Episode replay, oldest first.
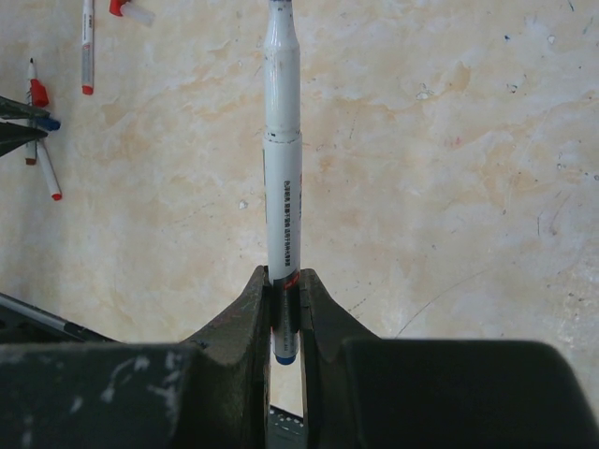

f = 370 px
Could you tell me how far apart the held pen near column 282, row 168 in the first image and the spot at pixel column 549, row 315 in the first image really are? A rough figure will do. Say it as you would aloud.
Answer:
Twenty-two centimetres.
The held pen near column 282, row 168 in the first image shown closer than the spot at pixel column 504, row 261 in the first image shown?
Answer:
Yep.
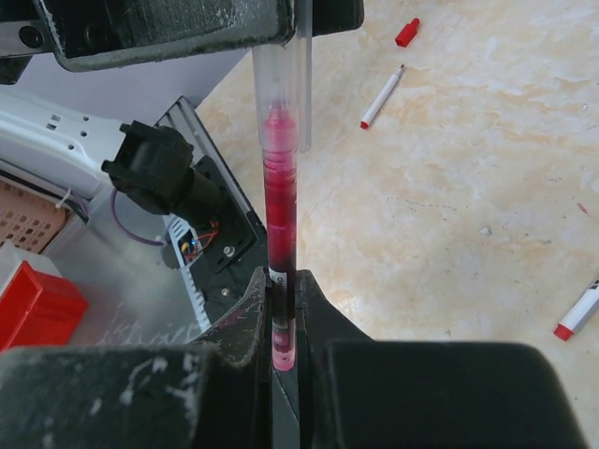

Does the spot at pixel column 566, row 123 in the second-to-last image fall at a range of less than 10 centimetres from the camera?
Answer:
Nope.
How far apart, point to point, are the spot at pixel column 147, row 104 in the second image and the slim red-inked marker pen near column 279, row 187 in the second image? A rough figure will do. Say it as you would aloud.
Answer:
Sixty-seven centimetres.
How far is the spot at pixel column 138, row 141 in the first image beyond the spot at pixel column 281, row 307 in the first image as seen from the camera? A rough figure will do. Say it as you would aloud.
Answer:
Twenty-six centimetres.
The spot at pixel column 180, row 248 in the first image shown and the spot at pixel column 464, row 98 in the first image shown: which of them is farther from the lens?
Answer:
The spot at pixel column 180, row 248 in the first image shown.
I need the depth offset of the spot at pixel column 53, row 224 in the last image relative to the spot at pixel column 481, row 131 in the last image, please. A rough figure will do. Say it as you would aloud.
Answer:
Forty centimetres.
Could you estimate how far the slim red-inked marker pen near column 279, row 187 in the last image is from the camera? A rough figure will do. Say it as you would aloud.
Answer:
Eleven centimetres.
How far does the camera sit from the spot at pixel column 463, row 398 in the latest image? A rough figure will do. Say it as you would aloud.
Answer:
Three centimetres.
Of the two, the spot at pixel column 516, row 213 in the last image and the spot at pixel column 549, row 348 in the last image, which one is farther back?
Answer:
The spot at pixel column 516, row 213 in the last image.
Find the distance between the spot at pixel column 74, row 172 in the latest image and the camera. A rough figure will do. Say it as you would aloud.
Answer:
Sixty-nine centimetres.
